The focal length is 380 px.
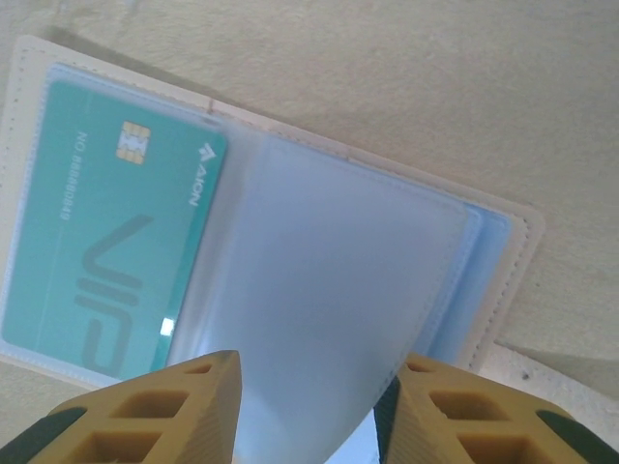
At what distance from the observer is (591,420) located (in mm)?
117

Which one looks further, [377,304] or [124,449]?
[377,304]

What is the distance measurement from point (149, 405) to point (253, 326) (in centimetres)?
3.8

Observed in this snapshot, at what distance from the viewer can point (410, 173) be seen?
0.111 m

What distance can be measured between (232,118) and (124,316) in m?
0.073

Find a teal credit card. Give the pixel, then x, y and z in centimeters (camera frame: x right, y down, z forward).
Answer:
[106,251], at (-6.4, 0.7, 12.1)

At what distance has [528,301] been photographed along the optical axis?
0.374 ft

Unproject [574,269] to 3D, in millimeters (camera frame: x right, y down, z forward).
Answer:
(79, 12, 111)

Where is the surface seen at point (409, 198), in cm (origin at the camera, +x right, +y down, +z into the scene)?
(2.6, -0.8, 9.5)

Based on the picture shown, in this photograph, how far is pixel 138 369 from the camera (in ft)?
0.412

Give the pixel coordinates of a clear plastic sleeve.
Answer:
[329, 290]

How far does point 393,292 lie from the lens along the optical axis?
0.322 feet

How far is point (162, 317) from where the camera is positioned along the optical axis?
0.123 meters

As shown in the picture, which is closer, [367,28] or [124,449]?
[124,449]

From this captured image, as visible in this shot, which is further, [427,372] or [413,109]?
[413,109]

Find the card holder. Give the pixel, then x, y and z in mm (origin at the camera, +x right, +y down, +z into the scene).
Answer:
[517, 242], at (60, 4, 108)

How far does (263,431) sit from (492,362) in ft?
0.236

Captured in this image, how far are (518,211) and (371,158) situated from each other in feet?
0.145

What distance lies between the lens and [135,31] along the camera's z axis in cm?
11.3

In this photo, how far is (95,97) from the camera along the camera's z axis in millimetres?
116
